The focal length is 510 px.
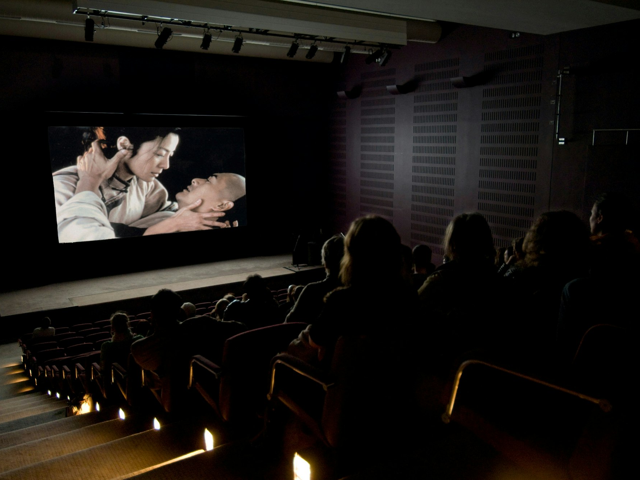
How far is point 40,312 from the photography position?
290 inches

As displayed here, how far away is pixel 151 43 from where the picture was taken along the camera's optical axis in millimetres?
8795

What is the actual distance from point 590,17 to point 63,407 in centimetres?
672

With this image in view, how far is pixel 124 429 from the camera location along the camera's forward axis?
3321 mm

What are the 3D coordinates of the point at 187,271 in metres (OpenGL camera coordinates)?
(-2.44, -0.59, -9.39)

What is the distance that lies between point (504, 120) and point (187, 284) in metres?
5.64

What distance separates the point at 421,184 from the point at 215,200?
400 cm

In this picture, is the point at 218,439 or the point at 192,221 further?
the point at 192,221

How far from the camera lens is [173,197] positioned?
31.1 ft

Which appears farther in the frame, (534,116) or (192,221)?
(192,221)

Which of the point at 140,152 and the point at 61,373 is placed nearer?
the point at 61,373

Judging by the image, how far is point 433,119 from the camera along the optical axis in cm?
832

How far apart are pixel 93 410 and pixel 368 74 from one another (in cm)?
745

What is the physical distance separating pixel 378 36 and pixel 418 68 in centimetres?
134

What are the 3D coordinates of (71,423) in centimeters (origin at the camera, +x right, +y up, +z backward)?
(-180, -133, -373)

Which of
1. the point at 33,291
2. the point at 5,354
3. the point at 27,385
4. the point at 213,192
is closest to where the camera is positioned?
the point at 27,385

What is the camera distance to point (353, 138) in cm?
1011

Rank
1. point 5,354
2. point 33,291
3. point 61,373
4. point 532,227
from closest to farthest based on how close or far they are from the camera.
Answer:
point 532,227 → point 61,373 → point 5,354 → point 33,291

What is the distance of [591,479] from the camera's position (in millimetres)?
1497

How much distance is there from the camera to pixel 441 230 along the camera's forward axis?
838 cm

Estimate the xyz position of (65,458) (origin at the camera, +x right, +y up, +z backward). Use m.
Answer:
(-1.29, -1.11, -2.61)

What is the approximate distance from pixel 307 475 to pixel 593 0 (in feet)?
16.3

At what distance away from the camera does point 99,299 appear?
7.86 m
